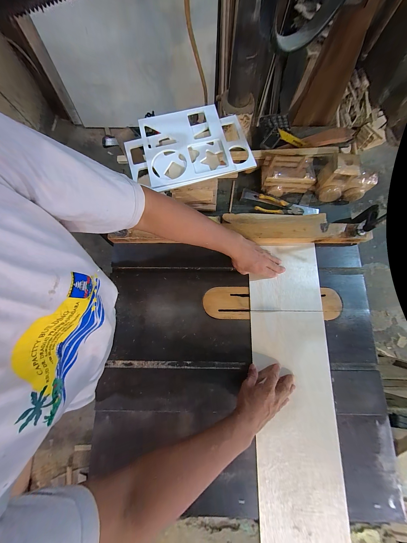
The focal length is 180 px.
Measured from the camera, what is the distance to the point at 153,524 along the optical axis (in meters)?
0.25

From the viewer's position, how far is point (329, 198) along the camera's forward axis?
0.56 metres

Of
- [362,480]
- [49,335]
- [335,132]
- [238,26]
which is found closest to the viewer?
[49,335]

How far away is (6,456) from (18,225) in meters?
0.22

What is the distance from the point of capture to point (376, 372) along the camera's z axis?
0.48 m

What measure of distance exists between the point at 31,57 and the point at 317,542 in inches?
123.04

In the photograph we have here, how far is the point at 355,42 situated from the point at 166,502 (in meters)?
1.05

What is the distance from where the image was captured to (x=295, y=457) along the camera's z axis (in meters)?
0.44

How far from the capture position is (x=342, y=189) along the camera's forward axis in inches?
21.09

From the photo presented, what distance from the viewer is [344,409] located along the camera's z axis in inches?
18.51

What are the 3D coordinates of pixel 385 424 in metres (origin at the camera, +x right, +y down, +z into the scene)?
(0.468, 0.392, 0.462)

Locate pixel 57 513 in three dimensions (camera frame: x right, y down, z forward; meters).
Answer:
(-0.156, 0.257, 0.191)

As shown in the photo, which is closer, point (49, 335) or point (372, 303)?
point (49, 335)

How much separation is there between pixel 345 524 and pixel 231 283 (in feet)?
2.03

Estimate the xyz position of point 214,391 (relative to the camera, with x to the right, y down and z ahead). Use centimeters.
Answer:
(2.8, 31.7, 47.4)

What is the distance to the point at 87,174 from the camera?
0.23 meters

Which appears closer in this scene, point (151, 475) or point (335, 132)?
point (151, 475)

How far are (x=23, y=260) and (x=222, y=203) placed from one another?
20.62 inches

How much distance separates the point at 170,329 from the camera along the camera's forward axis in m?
0.51

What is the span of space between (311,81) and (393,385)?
1464mm

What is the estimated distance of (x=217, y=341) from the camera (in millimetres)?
501

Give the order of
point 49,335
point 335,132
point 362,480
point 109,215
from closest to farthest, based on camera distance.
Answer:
point 49,335 < point 109,215 < point 362,480 < point 335,132
